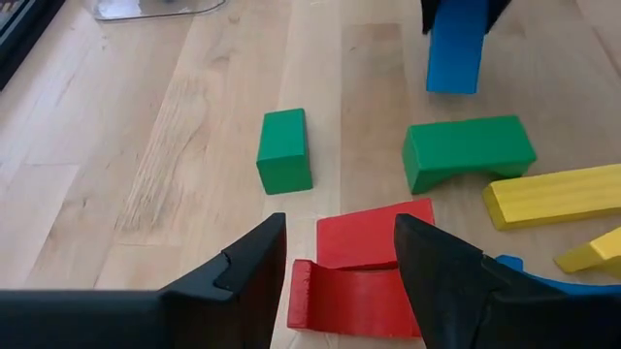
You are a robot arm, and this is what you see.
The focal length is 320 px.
Work out how far the yellow block at column 568, row 195 is from the camera's viewpoint. Use a full sentence.
From where the picture was taken, the yellow block at column 568, row 195 is about 16.2 cm away.
What is the current distance between the fingertips and the green block at column 479, row 144? Use a full sentence.
The separation between the fingertips and the green block at column 479, row 144 measures 10.3 cm.
What distance is the red block at column 354, row 234 from the camera at? Use a full sentence.
In this image, the depth of the red block at column 354, row 234 is roughly 16.7 cm.
The yellow block at column 568, row 195 sits on which side of the fingers, left or right? Use a full sentence.
Relative to the gripper, the yellow block at column 568, row 195 is on the right.
Is the red block at column 354, row 234 further left than the gripper is? (Y/N)
N
